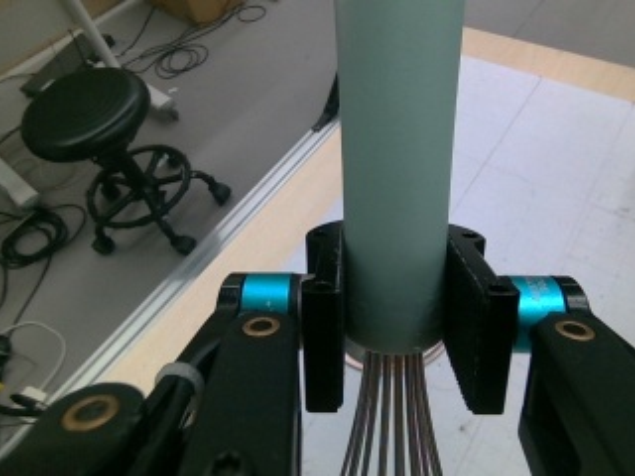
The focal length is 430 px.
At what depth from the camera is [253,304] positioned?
3.27 inches

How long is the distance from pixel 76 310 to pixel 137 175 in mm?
440

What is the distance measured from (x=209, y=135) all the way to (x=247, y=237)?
3.997ft

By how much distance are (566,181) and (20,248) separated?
5.333 feet

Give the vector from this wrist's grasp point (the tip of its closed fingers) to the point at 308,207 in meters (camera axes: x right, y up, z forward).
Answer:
(-0.028, 0.045, 0.422)

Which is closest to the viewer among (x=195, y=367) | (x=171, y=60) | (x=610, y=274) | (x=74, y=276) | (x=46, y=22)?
(x=195, y=367)

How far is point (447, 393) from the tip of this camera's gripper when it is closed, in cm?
31.8

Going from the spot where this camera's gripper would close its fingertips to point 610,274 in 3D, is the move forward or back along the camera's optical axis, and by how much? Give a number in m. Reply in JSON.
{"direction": "forward", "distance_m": 0.304}

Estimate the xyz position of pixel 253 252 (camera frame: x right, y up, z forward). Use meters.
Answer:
(-0.075, -0.018, 0.519)

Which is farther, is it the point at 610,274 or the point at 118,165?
the point at 118,165

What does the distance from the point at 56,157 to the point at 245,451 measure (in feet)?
3.868

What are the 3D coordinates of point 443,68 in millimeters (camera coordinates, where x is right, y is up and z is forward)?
(23, 31, 76)

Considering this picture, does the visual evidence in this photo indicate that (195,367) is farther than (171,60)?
No

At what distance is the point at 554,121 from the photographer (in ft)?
1.776

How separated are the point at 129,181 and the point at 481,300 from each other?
141.1cm

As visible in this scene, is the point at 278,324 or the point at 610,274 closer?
the point at 278,324

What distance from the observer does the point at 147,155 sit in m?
1.533

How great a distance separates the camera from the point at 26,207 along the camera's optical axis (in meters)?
1.541

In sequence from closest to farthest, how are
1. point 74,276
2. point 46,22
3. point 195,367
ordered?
1. point 195,367
2. point 74,276
3. point 46,22

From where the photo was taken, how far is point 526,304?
7.6 centimetres

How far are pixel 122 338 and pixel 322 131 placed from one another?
923mm

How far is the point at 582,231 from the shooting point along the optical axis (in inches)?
17.68

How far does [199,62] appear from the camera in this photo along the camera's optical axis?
6.348 feet

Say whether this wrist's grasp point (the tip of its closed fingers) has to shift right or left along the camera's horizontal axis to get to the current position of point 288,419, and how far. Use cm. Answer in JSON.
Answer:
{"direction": "left", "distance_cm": 2.2}

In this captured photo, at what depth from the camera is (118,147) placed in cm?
108.0

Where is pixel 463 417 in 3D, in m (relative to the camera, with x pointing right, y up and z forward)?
(0.129, -0.158, 0.369)

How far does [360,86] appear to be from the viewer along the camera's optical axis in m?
0.077
